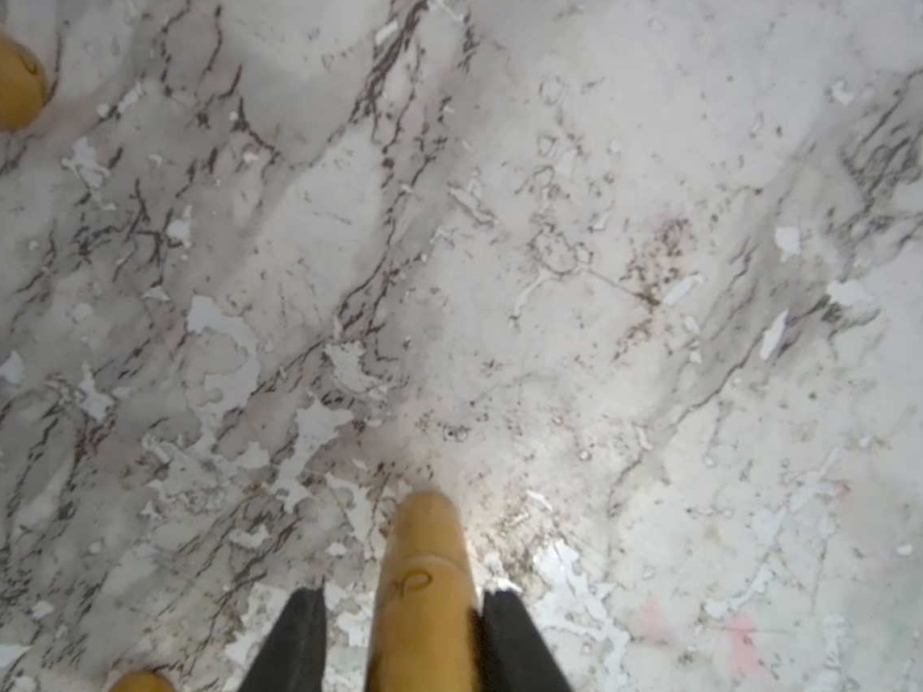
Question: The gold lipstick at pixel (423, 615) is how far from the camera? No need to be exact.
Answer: The distance from the camera to the gold lipstick at pixel (423, 615) comes out to 0.08 m.

